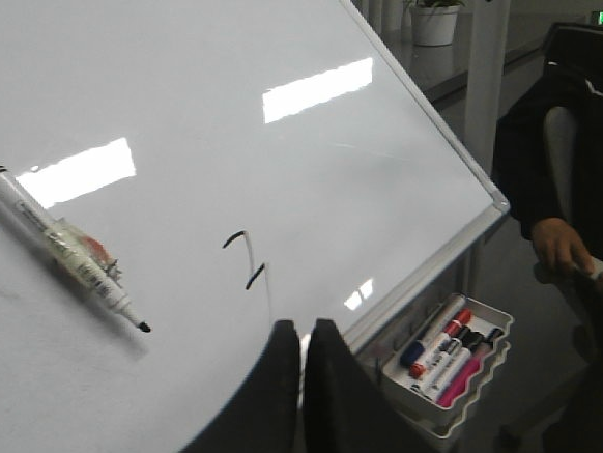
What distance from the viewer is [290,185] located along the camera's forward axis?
45.3 cm

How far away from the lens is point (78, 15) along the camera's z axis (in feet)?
1.310

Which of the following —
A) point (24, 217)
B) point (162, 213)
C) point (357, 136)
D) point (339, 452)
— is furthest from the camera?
point (357, 136)

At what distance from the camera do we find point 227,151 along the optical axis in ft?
1.399

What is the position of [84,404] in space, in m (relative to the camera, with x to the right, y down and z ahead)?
(-0.123, 0.101, 0.295)

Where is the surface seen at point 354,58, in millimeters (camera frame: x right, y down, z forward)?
(62, -194, 585)

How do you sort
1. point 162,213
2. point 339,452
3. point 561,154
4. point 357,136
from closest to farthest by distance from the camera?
point 339,452 → point 162,213 → point 357,136 → point 561,154

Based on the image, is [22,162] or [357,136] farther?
[357,136]

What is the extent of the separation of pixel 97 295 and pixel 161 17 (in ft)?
0.840

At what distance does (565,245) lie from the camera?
3.112ft

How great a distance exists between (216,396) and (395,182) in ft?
0.986

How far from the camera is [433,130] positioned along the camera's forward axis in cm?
62.6

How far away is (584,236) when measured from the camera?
3.310 feet

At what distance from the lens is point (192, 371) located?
336 mm

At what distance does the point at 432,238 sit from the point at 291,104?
205 millimetres

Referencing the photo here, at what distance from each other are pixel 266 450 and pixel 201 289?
307 millimetres

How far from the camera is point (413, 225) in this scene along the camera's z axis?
0.535m

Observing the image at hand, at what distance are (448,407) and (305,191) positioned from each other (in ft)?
0.947

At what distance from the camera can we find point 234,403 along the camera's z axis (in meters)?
0.079

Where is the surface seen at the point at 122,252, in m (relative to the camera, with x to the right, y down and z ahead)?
(-0.119, 0.017, 0.343)

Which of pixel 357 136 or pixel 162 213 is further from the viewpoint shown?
pixel 357 136

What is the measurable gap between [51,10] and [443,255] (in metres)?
0.418

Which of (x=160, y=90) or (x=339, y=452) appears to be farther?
(x=160, y=90)
